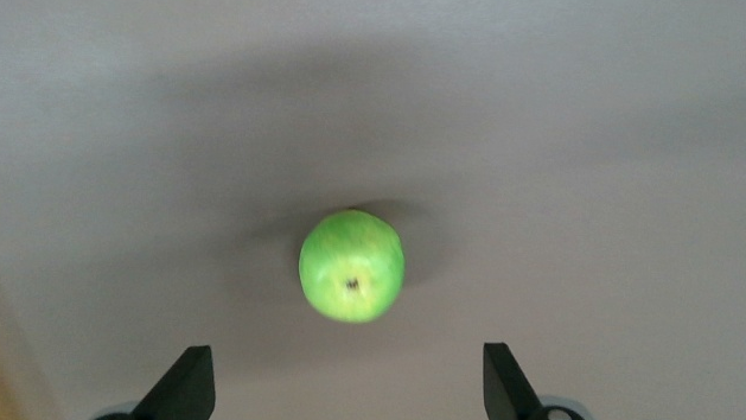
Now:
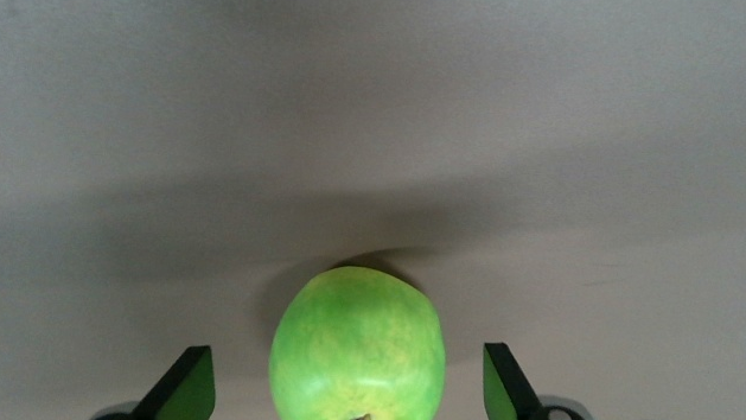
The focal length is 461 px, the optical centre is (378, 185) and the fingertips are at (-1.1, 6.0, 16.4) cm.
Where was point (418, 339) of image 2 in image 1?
[384, 240]
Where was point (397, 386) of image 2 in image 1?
[372, 261]
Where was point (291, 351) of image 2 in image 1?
[312, 249]
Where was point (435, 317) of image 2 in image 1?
[397, 235]
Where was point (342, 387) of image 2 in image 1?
[341, 262]
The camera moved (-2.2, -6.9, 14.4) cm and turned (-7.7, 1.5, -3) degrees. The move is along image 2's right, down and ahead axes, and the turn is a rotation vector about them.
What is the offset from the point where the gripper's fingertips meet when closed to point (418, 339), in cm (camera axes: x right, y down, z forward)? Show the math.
Same point in image 1: (384, 240)
Lens distortion: small
With the camera's turn undone = (384, 240) rotated by (7.7, -1.5, 3) degrees = (371, 178)
Shift in y = 178 - 339 = -161 px
Pixels from centre = 178 - 185 = -7 px
Depth = (focal length * move down - pixels from centre * move ahead) / shift = (461 * (-6.9) - (-7) * 14.4) / (-161) = (-3180.9 - (-100.8)) / (-161) = -3080.1 / (-161) = 19.1 cm
Right of the camera = (x - centre x) * depth / focal length = (418 - 378) * 19.1 / 461 = 1.7 cm
Down from the camera = (y - centre y) * depth / focal length = (339 - 185) * 19.1 / 461 = 6.4 cm
From the fingertips = (right, down, depth) - fingertips = (1.7, 6.4, 19.1) - (-1.1, 6.0, 16.4) = (2.8, 0.4, 2.7) cm
If I closed now, would that point be between the fingertips? no
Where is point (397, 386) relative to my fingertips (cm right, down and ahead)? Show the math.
Same point in image 1: (372, 261)
Lens distortion: small
With the camera's turn undone = (372, 261) rotated by (7.7, -1.5, 3) degrees = (358, 198)
Shift in y = 198 - 386 = -188 px
Pixels from centre = 198 - 185 = 13 px
Depth = (focal length * move down - pixels from centre * move ahead) / shift = (461 * (-6.9) - 13 * 14.4) / (-188) = (-3180.9 - 187.2) / (-188) = -3368.1 / (-188) = 17.9 cm
Right of the camera = (x - centre x) * depth / focal length = (397 - 378) * 17.9 / 461 = 0.7 cm
Down from the camera = (y - centre y) * depth / focal length = (386 - 185) * 17.9 / 461 = 7.8 cm
From the fingertips = (right, down, depth) - fingertips = (0.7, 7.8, 17.9) - (-1.1, 6.0, 16.4) = (1.8, 1.8, 1.5) cm
If I closed now, would that point be between the fingertips? no
